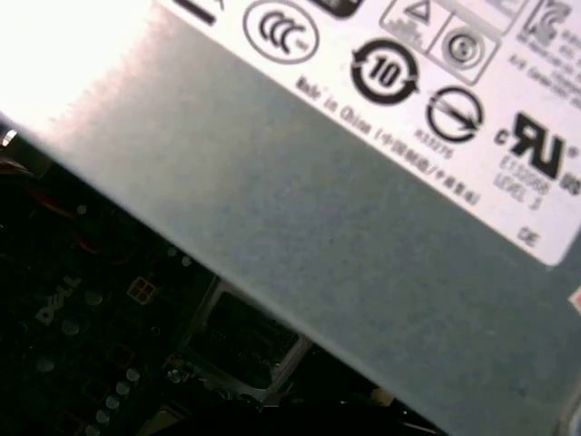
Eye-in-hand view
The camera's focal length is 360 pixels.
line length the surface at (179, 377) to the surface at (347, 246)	6.3 in.
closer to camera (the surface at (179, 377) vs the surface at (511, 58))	The surface at (511, 58).
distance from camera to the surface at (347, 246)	1.4 in.
